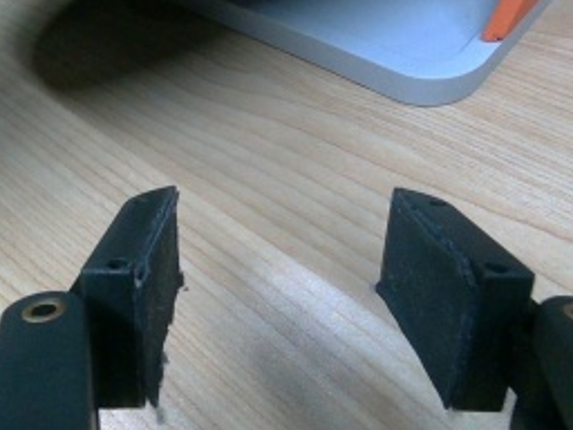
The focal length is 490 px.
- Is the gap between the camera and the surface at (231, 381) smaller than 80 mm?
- nope
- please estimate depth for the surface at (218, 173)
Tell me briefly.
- The distance from the camera to the surface at (218, 173) is 166 mm.
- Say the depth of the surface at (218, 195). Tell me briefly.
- Measured from the camera, the surface at (218, 195) is 161 mm away.
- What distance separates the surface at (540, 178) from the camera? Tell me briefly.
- From where the picture was taken, the surface at (540, 178) is about 159 mm away.
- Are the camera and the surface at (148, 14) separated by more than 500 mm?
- nope
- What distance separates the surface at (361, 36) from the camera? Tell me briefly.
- The depth of the surface at (361, 36) is 185 mm.
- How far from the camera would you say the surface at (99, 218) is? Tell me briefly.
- The distance between the lens and the surface at (99, 218) is 157 mm.
